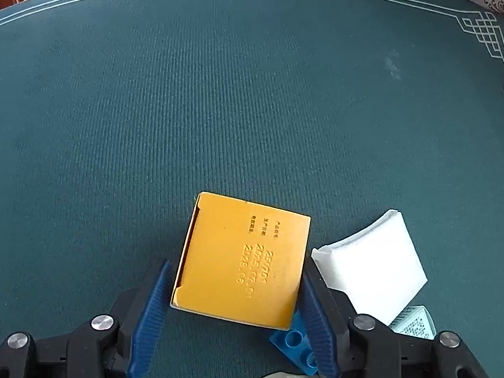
Which way would a fan aimed from the blue brick at [292, 343] at the white pack at [372, 267] push the air, left or right as seen by the camera?
(1) right
(2) left
(1)
If this photo were mirrored left-to-right, would the white pack at [372, 267] then appear to the right of the blue brick at [292, 343]?
(1) no
(2) yes
(1)
